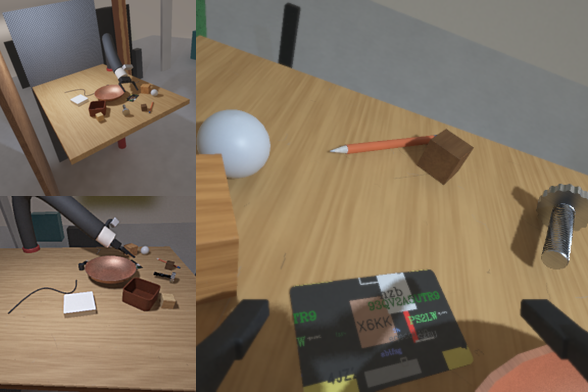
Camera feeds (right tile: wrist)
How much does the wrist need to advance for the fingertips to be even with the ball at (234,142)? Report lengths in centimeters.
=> 5.4 cm.
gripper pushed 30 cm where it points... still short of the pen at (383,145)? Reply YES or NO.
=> NO.
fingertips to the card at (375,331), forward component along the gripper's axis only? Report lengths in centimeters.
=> 2.8 cm.
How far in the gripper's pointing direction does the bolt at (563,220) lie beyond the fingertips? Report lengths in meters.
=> 0.104 m.
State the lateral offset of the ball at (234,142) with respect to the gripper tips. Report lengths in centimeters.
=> 8.1 cm left.
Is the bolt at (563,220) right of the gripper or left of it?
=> Right.
